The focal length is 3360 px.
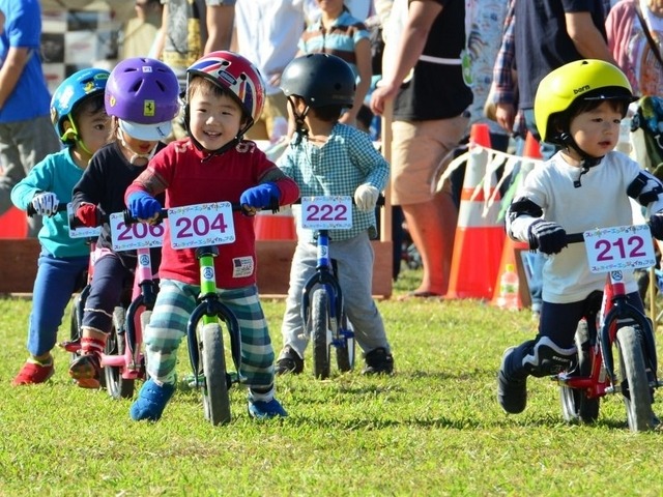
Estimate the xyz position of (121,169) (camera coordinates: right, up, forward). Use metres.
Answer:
(-0.95, 0.36, 15.27)

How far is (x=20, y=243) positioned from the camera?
24.9m

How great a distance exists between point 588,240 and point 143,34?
2188cm

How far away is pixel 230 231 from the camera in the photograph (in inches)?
508

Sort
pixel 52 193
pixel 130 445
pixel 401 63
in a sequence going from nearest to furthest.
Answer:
pixel 130 445
pixel 52 193
pixel 401 63

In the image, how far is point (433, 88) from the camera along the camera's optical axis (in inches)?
911

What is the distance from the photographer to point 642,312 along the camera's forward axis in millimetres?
12523

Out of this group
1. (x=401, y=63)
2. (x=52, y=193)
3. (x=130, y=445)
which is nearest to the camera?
(x=130, y=445)

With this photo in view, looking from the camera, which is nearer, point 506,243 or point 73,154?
point 73,154

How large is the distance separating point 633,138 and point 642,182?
6.24 metres

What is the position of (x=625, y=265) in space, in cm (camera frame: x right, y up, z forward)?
(108, -6, 1231)

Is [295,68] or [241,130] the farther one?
[295,68]

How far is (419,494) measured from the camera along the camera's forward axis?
1048cm

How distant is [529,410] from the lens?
14.2 m

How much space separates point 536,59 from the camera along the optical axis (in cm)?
1917

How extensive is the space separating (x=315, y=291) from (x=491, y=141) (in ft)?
30.4

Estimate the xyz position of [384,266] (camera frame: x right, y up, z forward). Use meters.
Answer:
(0.38, -0.13, 24.20)

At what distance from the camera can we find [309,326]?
1706cm

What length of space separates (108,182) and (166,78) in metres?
0.60

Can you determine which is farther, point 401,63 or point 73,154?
point 401,63

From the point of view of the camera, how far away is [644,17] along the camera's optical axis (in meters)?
19.2

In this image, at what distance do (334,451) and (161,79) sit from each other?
377 cm

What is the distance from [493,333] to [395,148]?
3.73m
